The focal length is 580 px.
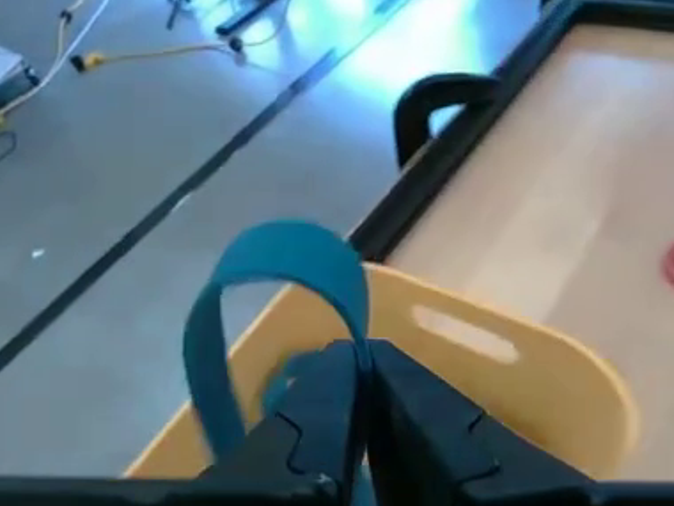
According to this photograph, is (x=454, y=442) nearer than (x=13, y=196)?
Yes

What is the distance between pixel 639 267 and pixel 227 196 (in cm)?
161.2

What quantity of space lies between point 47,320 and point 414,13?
6.107ft

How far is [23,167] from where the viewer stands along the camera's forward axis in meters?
2.189

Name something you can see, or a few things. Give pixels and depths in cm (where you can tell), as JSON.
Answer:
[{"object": "blue band", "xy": [272, 302]}, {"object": "yellow basket", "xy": [518, 375], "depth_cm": 22.9}]

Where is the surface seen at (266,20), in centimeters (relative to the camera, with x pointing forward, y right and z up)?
(267.8, -33.0, 108.0)

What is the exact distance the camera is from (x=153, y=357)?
143.4 cm

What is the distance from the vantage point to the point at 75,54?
2.822 metres

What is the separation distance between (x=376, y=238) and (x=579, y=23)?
0.293 m

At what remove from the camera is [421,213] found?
38.0 centimetres

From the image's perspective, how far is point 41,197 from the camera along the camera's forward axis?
2022 mm

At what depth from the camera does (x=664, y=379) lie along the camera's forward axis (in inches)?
10.82

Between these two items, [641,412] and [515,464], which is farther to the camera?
[641,412]

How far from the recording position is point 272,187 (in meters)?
1.825

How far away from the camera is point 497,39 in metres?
2.162

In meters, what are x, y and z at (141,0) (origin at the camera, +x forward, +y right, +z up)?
(3.143, -1.088, 1.393)

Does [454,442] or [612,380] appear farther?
[612,380]

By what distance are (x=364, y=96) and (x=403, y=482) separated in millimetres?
2097
